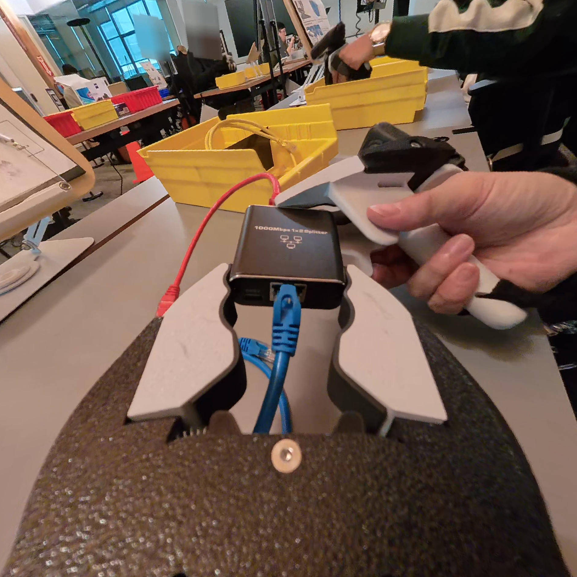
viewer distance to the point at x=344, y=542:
4 cm.
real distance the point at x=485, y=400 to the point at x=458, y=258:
11 cm.
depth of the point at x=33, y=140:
35 cm.
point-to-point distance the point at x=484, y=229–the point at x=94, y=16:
804 cm.
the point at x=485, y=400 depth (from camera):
6 cm.
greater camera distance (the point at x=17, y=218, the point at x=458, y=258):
The point at x=17, y=218.
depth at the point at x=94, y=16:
477 cm.
